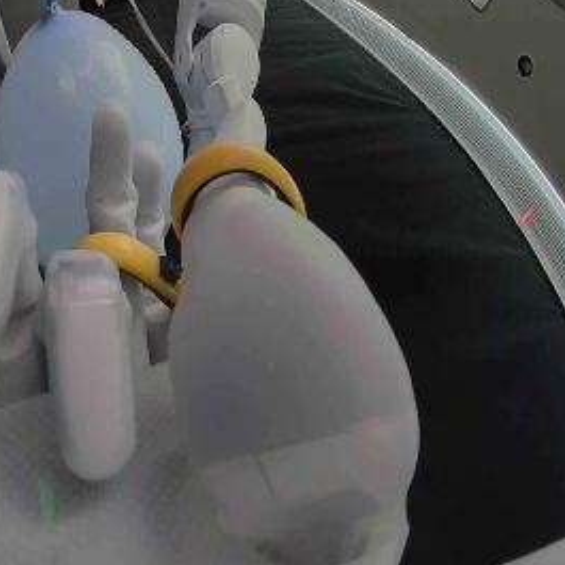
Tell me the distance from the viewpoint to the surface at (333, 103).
138.3 cm or so.
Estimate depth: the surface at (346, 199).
Maybe 110.6 cm.
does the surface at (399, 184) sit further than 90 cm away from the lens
yep
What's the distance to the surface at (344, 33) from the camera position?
179.9 cm, roughly.
